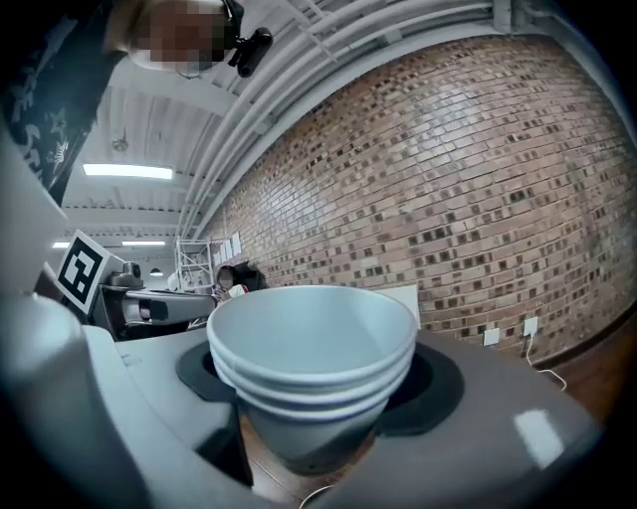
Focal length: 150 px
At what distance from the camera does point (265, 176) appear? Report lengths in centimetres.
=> Roughly 136.4 centimetres from the viewpoint.
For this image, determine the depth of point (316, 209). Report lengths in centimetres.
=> I'd say 100.7 centimetres.
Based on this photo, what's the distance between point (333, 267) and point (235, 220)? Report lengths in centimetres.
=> About 149.7 centimetres apart.
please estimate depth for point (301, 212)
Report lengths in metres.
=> Roughly 1.089 metres.
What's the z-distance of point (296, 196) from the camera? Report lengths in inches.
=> The depth is 44.0 inches.
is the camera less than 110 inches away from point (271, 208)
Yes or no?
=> yes
